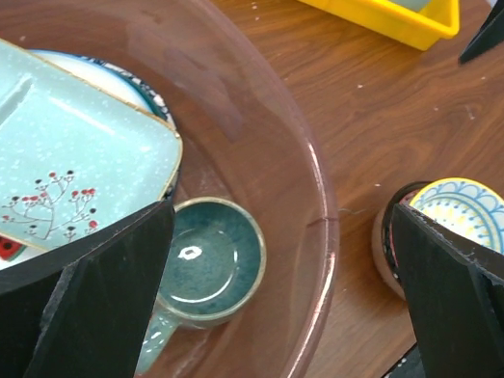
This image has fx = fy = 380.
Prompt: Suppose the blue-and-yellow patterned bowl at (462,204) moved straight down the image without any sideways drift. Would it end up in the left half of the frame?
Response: No

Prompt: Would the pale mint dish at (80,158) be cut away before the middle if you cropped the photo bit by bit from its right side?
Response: No

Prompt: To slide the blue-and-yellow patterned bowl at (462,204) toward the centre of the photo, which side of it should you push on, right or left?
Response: Right

